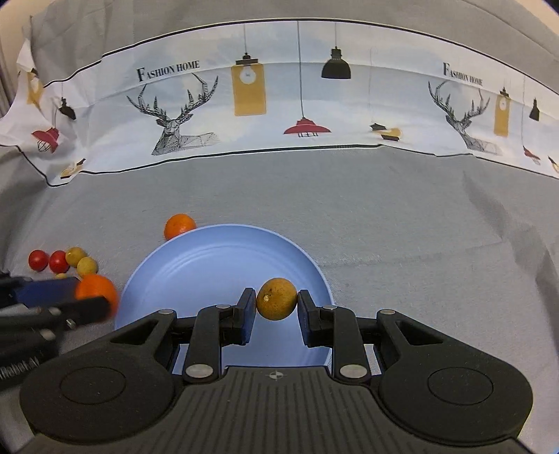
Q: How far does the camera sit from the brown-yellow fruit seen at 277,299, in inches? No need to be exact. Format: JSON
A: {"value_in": 5}
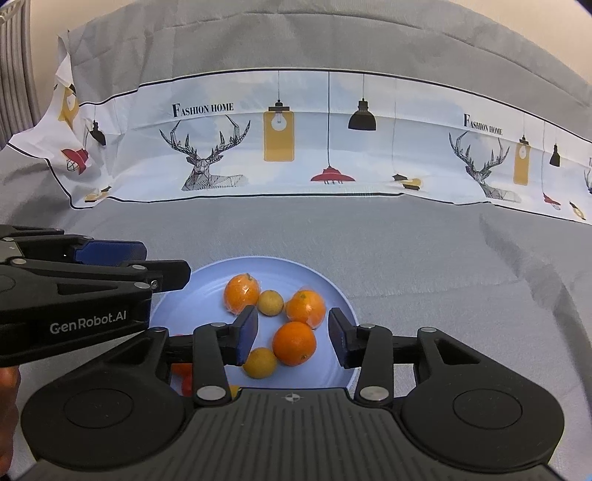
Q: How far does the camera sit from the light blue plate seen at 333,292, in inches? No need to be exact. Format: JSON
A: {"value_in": 11}
